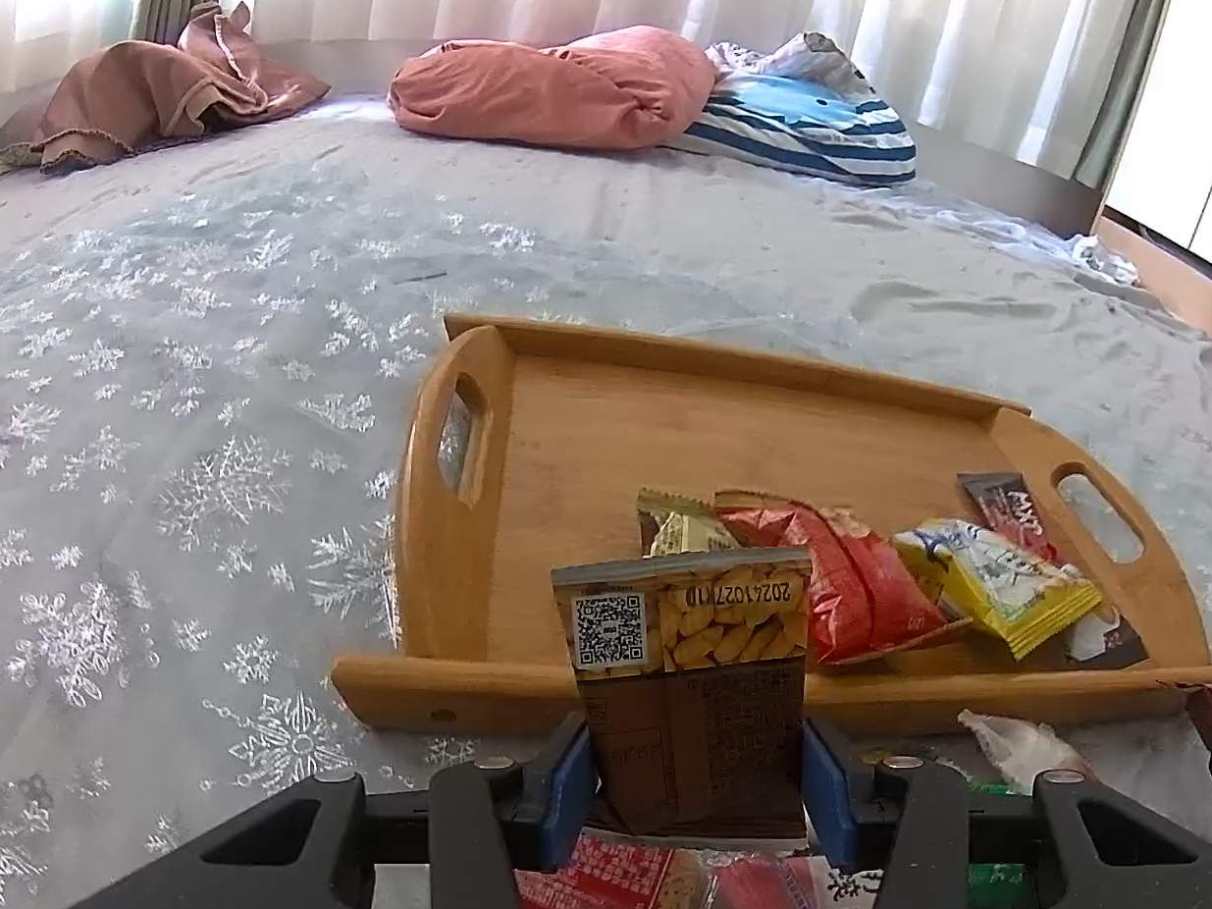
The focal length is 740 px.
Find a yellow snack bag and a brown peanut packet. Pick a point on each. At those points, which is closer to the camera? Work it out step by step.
Yellow snack bag: pixel (982, 578), depth ≈ 27.5 cm
Brown peanut packet: pixel (688, 649), depth ≈ 13.9 cm
Compare the depths: 13.9 < 27.5
Closer: brown peanut packet
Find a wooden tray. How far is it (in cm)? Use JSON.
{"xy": [579, 414], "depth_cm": 34.7}
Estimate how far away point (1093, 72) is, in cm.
137.2
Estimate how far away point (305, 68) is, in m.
1.213
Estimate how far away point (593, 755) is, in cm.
13.8
